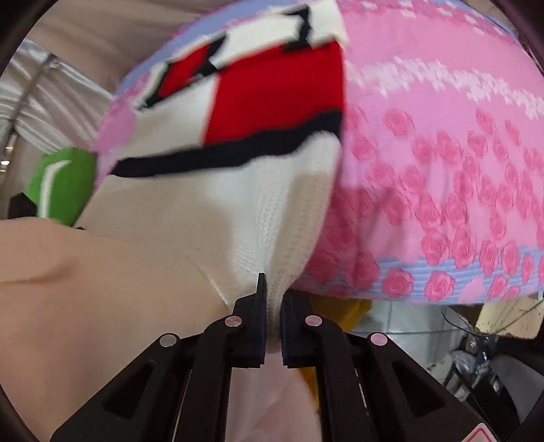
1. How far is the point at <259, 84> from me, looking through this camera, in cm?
22.4 centimetres
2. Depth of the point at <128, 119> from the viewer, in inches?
17.4 inches
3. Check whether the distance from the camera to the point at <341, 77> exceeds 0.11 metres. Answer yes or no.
Yes
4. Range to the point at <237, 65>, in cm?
24.0 centimetres
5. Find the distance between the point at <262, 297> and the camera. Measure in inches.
3.7 inches
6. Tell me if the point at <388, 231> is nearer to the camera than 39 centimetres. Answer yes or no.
Yes
